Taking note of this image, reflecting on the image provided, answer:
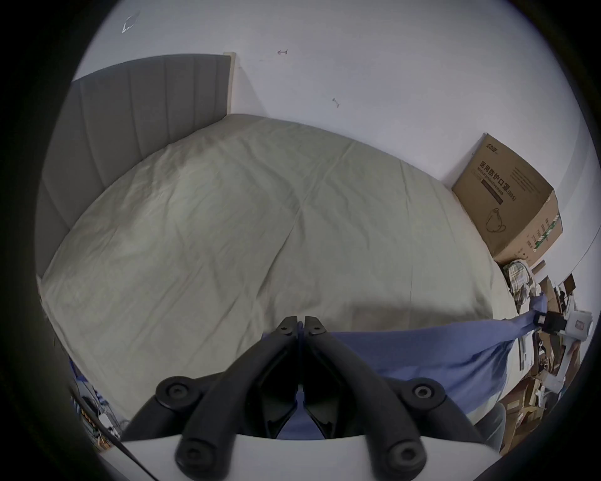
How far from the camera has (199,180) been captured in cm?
35.3

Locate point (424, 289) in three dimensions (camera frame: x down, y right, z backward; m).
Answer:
(0.099, 0.251, -0.297)

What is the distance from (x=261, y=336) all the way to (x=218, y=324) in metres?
0.056

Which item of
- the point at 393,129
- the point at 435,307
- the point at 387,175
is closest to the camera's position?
the point at 435,307

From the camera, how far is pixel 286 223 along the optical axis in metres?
0.323

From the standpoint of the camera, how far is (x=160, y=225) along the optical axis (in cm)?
25.6

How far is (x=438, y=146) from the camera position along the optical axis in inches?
28.92

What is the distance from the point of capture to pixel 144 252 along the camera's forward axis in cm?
21.7

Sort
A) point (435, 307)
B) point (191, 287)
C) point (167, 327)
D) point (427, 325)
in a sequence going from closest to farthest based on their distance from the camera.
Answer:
point (167, 327) < point (191, 287) < point (427, 325) < point (435, 307)

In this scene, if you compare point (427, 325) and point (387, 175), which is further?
point (387, 175)

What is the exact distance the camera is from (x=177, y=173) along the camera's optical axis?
35.7 cm

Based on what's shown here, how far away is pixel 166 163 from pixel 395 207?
0.674 metres

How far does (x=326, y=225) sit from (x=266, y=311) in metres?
0.200

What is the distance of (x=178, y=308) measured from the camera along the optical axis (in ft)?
0.613

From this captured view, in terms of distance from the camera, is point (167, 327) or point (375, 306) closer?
point (167, 327)

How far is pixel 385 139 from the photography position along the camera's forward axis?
31.83 inches

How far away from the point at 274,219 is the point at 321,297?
0.163 meters

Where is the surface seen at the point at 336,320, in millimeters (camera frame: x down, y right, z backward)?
(111, 49, -229)

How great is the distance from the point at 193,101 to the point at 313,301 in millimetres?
831

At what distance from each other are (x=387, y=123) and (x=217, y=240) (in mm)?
987

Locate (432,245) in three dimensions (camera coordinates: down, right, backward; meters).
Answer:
(0.011, 0.357, -0.398)

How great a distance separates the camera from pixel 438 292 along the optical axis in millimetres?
301

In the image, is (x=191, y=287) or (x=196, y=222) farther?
(x=196, y=222)
